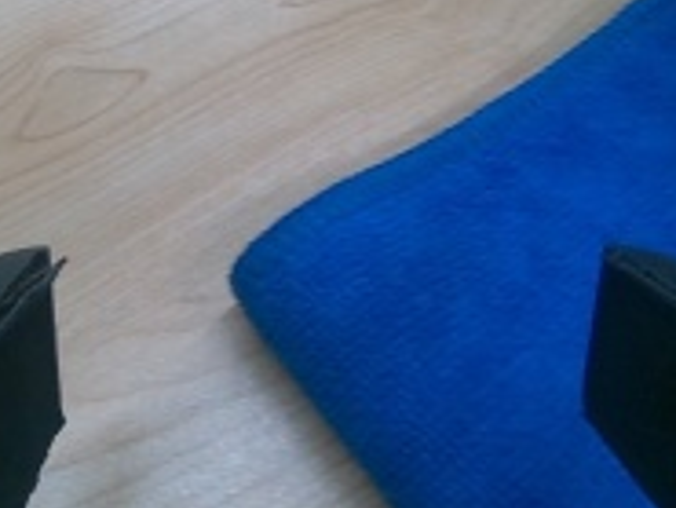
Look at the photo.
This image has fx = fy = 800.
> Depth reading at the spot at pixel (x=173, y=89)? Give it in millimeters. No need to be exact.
170 millimeters
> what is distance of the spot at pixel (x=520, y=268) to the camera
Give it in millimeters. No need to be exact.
145 millimeters
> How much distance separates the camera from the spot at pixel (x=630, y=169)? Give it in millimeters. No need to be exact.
169 millimeters
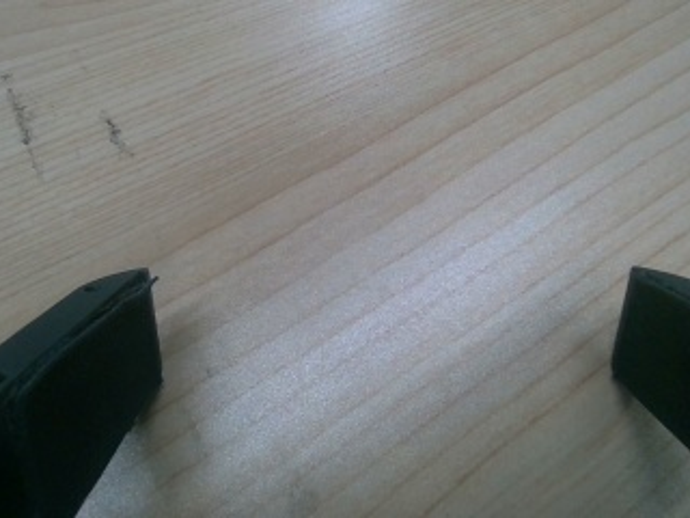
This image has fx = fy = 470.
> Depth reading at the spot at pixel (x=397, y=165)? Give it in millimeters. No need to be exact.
120 millimeters
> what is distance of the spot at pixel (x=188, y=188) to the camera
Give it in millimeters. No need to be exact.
116 millimeters
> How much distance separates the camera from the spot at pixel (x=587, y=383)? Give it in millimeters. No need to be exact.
96 millimeters
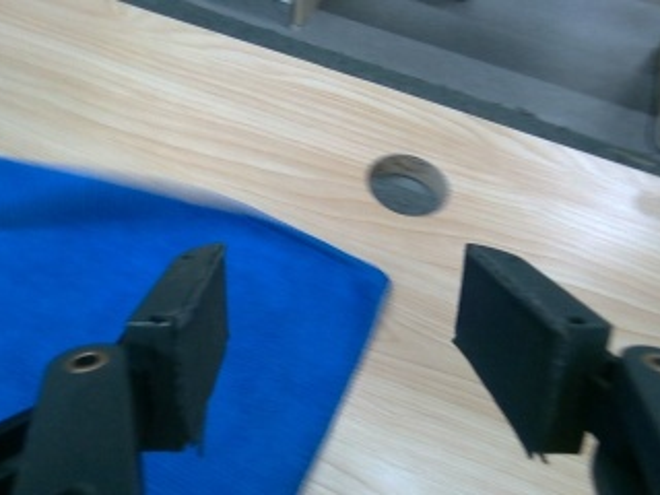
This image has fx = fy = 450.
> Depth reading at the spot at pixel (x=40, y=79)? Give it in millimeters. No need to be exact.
285 millimeters
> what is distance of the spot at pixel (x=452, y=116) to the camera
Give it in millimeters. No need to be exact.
315 millimeters
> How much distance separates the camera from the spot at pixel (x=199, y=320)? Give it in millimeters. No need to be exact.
75 millimeters
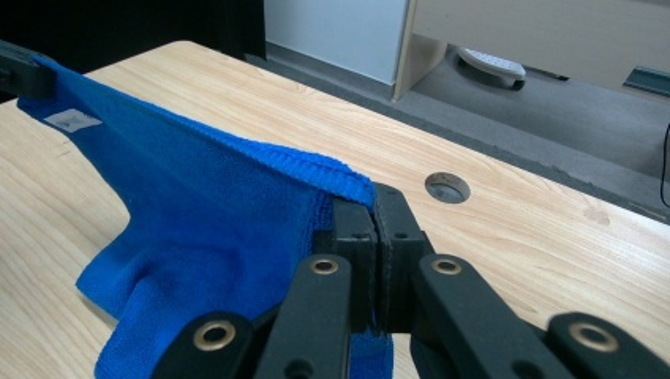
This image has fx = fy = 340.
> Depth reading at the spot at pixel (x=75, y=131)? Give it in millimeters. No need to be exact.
237 millimeters
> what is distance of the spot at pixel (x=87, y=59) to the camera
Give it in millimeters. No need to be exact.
1120 millimeters
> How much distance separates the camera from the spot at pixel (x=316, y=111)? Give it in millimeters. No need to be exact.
478 millimeters
